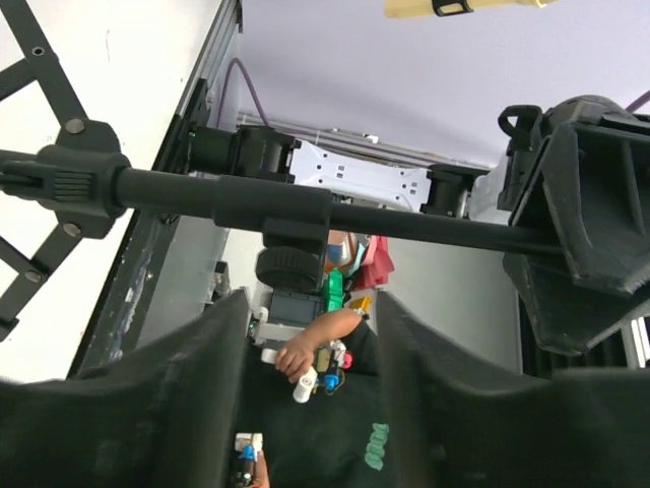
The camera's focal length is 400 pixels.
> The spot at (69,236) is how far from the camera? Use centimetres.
14.9 cm
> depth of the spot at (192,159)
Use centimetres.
53.3 cm
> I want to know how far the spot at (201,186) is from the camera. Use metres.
0.131 m
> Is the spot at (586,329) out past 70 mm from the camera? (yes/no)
yes
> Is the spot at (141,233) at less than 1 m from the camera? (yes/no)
yes
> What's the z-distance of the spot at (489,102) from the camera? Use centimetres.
77.2 cm
